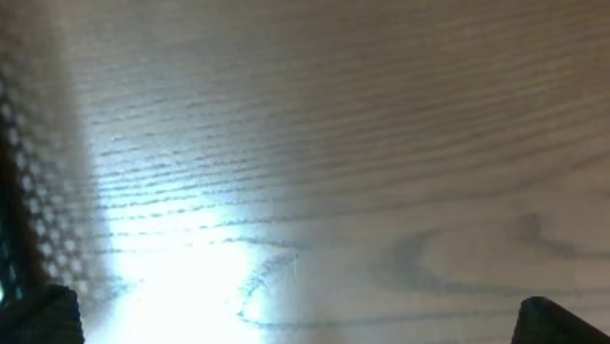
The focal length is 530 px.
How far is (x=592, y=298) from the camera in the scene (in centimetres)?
32.4

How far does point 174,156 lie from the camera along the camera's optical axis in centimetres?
26.5

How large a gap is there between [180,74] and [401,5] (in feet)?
0.366

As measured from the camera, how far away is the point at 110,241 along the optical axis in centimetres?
27.7

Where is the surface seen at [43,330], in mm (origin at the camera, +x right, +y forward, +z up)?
(-42, 84, -25)

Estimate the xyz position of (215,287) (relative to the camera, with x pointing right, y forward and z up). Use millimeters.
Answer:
(-49, 293, -62)

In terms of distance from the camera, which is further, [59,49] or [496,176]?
[496,176]

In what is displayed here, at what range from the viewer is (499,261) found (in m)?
0.308

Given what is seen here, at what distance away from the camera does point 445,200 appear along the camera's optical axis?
29.1 centimetres

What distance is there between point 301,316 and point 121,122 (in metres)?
0.146

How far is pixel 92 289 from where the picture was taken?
0.285 metres

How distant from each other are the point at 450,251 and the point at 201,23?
182 millimetres

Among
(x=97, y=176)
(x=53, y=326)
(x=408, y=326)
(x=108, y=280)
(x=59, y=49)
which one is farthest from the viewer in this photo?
(x=408, y=326)

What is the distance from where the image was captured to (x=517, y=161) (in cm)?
28.8

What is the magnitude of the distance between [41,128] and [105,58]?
47mm

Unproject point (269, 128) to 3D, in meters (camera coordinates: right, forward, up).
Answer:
(-0.018, 0.266, 0.022)

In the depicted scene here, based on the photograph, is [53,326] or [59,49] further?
[59,49]

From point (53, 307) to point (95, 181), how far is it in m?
0.188

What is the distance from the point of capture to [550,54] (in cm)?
27.0

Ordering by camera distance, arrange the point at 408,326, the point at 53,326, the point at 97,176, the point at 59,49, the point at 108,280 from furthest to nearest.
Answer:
1. the point at 408,326
2. the point at 108,280
3. the point at 97,176
4. the point at 59,49
5. the point at 53,326

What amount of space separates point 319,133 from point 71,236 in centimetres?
13.9

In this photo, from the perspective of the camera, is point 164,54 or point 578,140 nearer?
point 164,54

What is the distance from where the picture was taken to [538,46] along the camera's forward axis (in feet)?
0.879
